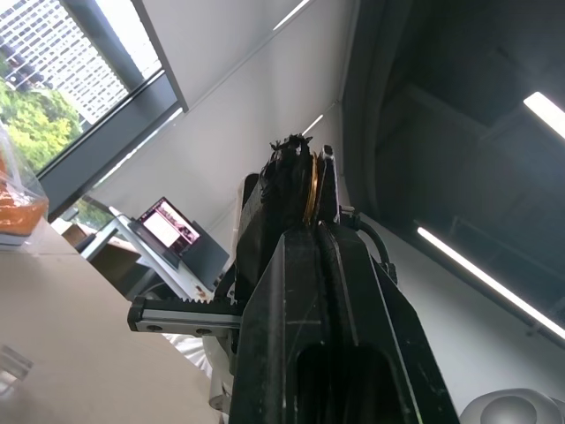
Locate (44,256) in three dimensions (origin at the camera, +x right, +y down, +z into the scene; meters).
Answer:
(-0.407, 0.077, 0.587)

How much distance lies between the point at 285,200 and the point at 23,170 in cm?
65.1

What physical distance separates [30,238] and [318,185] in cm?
66.5

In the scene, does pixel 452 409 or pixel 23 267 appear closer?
pixel 452 409

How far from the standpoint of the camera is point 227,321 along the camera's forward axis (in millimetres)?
120

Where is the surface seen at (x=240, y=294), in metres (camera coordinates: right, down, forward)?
(-0.015, 0.029, 0.122)

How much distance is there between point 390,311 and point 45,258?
0.675 metres

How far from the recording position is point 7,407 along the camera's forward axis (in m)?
0.268

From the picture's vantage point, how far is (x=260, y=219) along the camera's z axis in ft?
0.364

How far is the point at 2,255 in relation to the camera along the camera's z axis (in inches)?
18.66

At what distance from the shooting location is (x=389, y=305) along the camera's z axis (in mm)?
63

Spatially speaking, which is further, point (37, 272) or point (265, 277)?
point (37, 272)

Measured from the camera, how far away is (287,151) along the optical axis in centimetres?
11.2

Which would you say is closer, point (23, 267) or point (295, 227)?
point (295, 227)

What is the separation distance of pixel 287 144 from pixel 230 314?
62 mm

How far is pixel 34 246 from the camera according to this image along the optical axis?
585 mm

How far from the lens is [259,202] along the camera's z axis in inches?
4.47
